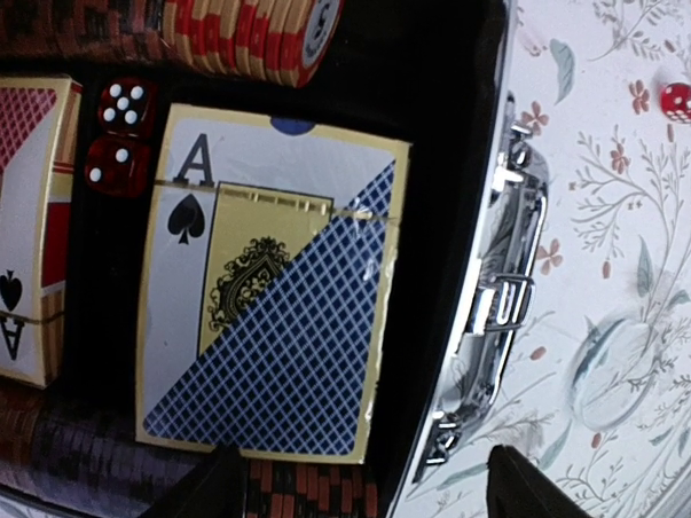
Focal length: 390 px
Prompt: What is the depth gap between the gripper fingertips and the red die at x=118, y=161, along the approach direction only?
(a) 6.1cm
(b) 3.0cm
Response: b

Prompt: Which way and how far, horizontally and vertically, to line the fingers up with the red die at x=118, y=161?
(a) left: 6.7cm, then down: 7.5cm
(b) left: 6.7cm, then up: 7.5cm
(c) right: 6.7cm, then up: 7.5cm
(d) right: 6.7cm, then down: 7.5cm
Response: b

